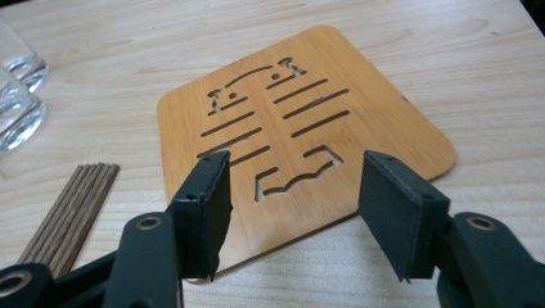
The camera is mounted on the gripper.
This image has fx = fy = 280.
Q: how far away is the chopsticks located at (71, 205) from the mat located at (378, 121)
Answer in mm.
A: 185 mm
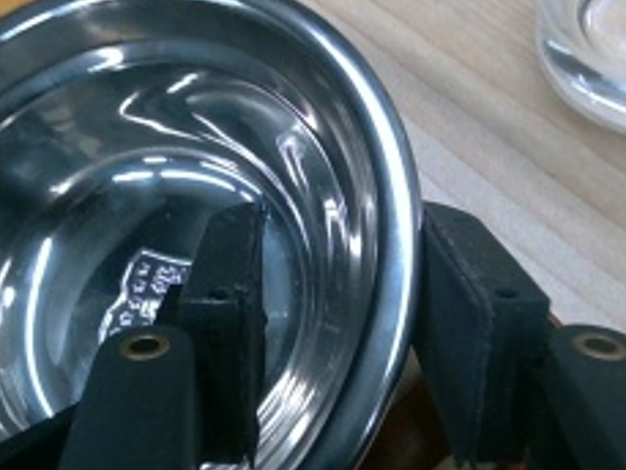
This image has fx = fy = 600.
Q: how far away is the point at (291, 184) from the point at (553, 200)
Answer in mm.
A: 62 mm
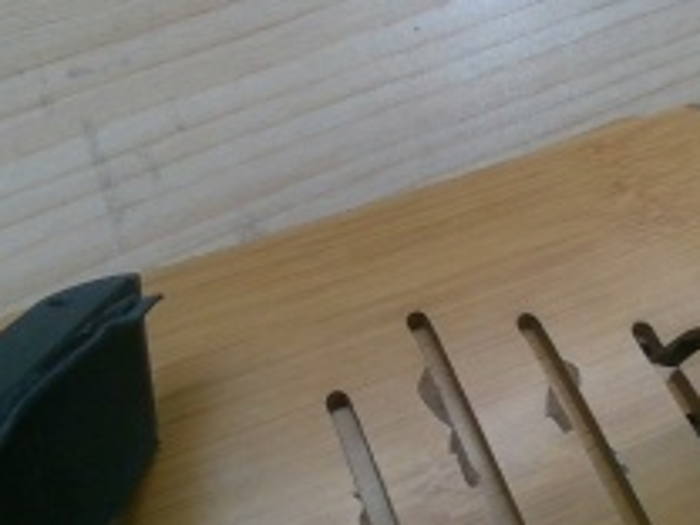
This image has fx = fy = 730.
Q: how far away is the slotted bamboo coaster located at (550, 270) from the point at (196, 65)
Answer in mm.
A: 84 mm
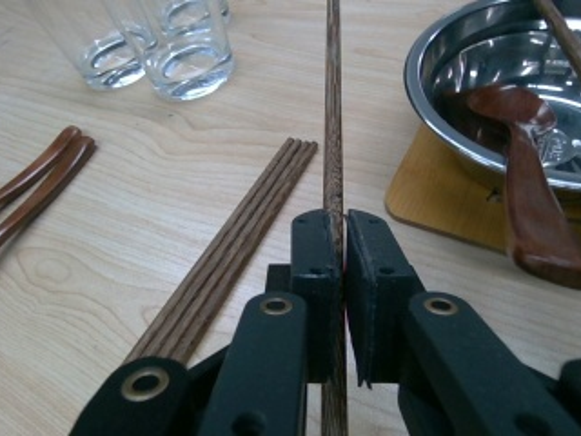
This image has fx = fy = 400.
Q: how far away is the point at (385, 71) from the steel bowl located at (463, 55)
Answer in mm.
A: 65 mm
